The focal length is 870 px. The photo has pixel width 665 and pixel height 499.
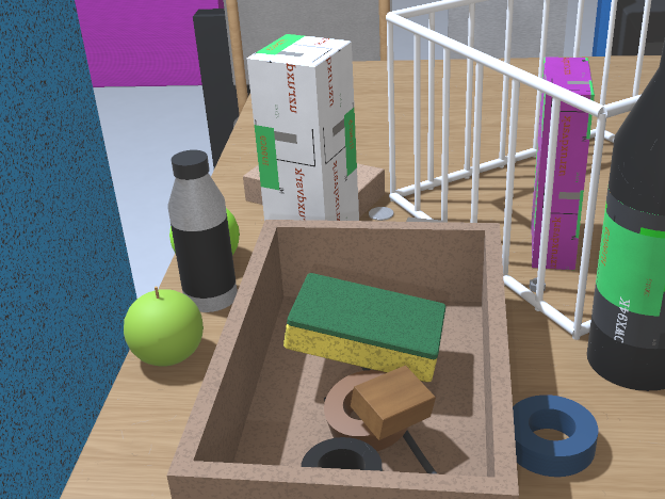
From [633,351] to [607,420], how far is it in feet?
0.179

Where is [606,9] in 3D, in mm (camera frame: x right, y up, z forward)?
(824, 722, 2626)

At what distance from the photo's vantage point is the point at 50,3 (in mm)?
1232

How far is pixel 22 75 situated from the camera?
3.766ft

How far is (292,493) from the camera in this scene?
49.7 centimetres

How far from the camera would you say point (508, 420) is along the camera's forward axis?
52.6cm

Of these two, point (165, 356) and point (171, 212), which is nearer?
point (165, 356)

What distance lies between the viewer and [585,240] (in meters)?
0.662

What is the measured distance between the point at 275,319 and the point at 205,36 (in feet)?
5.560

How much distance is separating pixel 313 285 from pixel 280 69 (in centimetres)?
18.4

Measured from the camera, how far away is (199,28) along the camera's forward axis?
228.6 cm

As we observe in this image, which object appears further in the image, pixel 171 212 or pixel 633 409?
pixel 171 212

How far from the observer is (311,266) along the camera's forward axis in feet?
2.494

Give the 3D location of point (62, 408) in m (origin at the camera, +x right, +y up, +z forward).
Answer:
(-0.395, -0.233, 1.271)

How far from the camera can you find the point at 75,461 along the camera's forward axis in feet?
4.323

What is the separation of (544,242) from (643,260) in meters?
0.120

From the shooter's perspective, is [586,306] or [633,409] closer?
[633,409]
